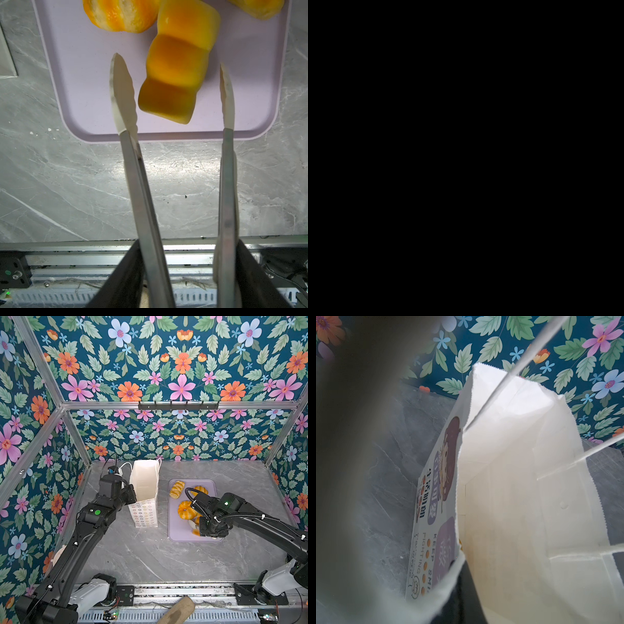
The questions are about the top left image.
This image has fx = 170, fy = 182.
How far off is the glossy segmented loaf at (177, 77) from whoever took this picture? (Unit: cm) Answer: Approximately 13.8 cm.
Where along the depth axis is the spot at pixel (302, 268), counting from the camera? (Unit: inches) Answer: Somewhere near 9.4 in.
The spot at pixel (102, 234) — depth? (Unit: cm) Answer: I'd say 31.5 cm.
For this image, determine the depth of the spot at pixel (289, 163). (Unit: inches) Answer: 8.2 in.
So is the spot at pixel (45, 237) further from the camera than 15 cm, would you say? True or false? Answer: True.
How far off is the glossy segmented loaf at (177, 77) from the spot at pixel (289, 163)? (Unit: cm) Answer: Estimated: 19.6 cm.
